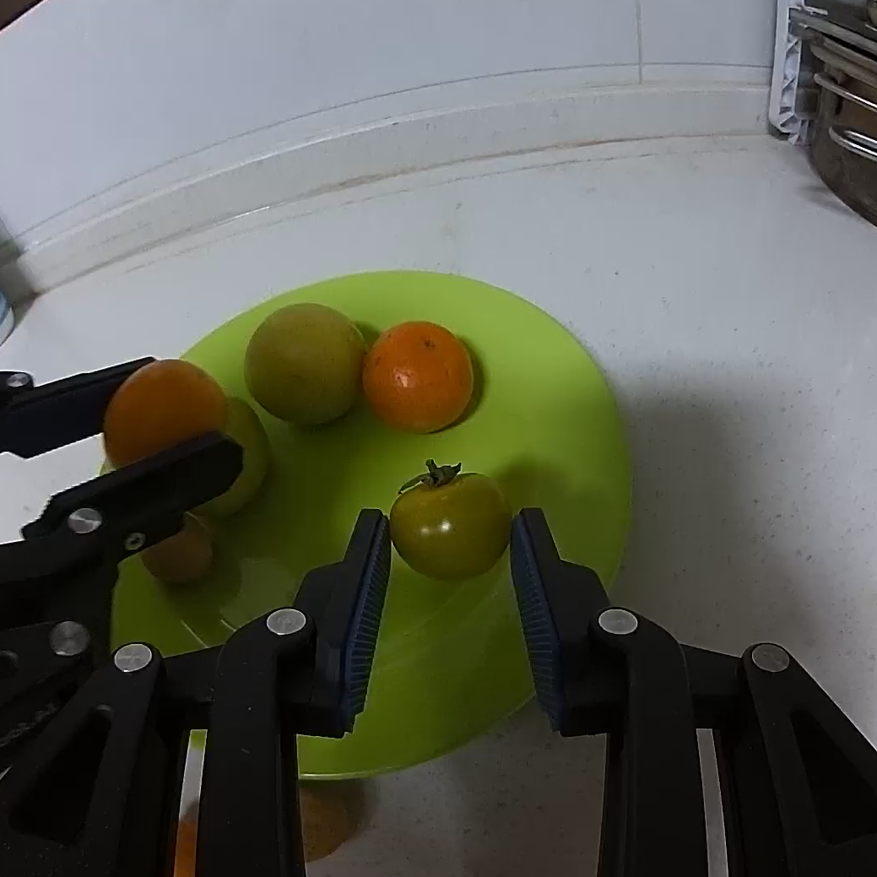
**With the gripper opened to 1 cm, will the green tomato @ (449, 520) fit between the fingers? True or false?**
False.

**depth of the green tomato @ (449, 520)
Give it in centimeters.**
About 11.3 cm.

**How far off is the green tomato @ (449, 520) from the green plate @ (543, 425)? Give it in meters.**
Somewhere around 0.080 m.

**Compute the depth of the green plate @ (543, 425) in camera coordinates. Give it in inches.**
7.2 in from the camera.

